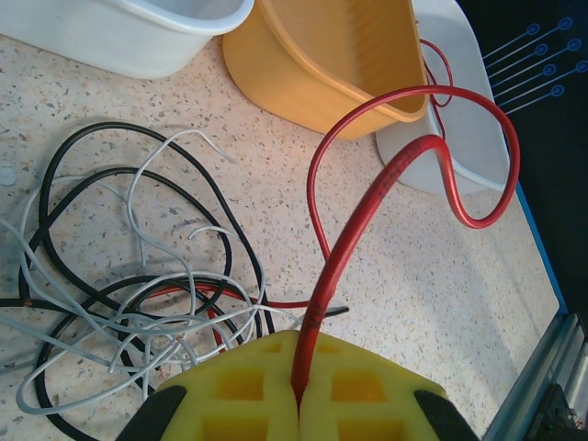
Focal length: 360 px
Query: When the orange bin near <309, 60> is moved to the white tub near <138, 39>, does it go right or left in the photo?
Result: left
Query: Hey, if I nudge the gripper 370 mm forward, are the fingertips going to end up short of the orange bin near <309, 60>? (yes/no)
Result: no
